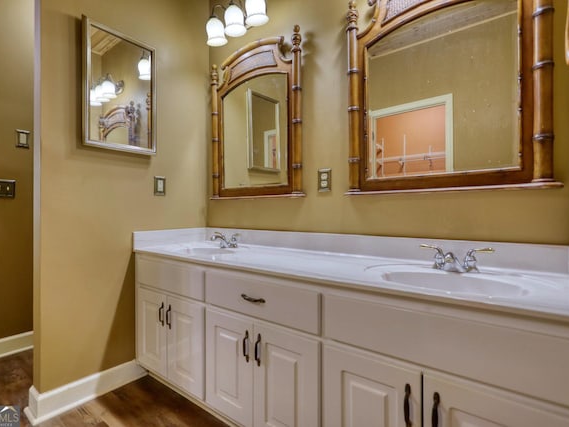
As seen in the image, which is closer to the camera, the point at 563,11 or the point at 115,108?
the point at 563,11

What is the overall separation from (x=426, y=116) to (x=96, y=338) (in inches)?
79.8

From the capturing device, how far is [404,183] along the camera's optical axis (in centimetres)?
146

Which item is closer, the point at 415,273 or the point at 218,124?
the point at 415,273

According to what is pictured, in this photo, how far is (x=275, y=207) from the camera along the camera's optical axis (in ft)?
6.26

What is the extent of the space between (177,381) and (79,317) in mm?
624

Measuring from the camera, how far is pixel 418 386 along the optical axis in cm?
90

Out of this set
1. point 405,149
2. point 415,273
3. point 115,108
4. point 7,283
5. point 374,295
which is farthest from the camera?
point 7,283

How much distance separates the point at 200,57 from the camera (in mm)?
2205

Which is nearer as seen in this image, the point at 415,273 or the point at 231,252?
the point at 415,273

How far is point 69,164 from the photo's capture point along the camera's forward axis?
1589 mm

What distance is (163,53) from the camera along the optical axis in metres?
1.99

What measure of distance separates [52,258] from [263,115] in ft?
4.55

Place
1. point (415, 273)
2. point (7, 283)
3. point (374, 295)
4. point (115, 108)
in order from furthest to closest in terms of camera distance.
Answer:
point (7, 283), point (115, 108), point (415, 273), point (374, 295)

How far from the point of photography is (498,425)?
2.60 ft

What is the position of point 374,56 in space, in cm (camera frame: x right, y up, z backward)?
(44, 76, -155)

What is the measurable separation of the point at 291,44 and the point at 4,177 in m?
2.13

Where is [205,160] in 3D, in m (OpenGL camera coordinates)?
(-0.57, 0.38, -2.25)

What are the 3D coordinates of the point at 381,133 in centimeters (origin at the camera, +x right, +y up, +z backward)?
(47, 39, -154)

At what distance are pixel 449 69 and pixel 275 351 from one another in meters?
1.37

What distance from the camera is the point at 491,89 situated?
1.28m

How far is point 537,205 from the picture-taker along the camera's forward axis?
1.19 m

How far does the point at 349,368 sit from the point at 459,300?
41 cm
